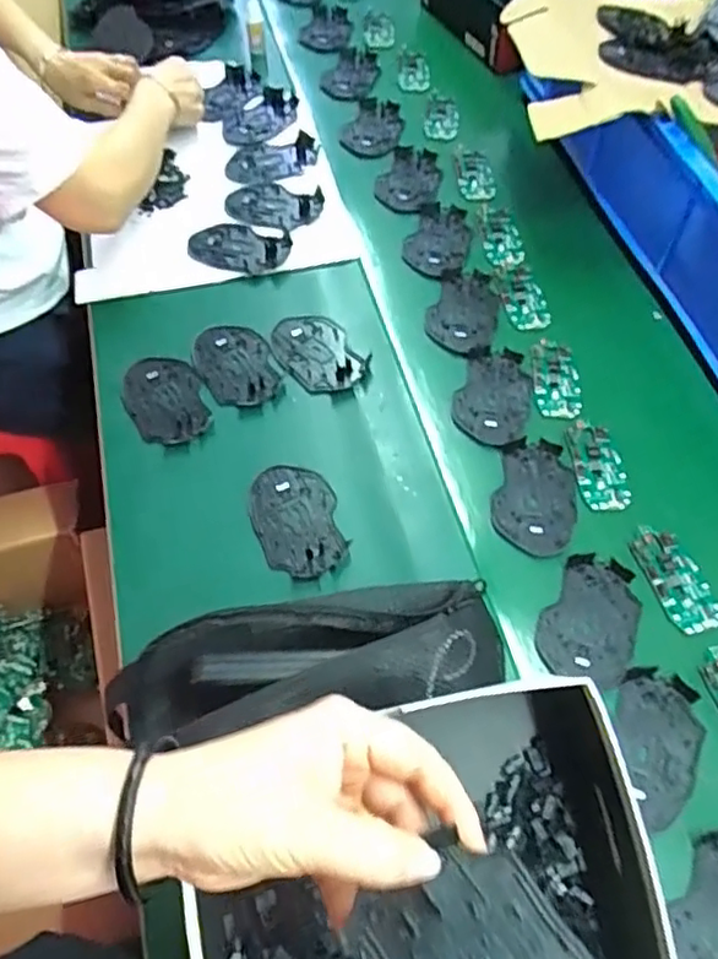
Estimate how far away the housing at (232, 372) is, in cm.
73.6
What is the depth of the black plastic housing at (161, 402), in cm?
71.1
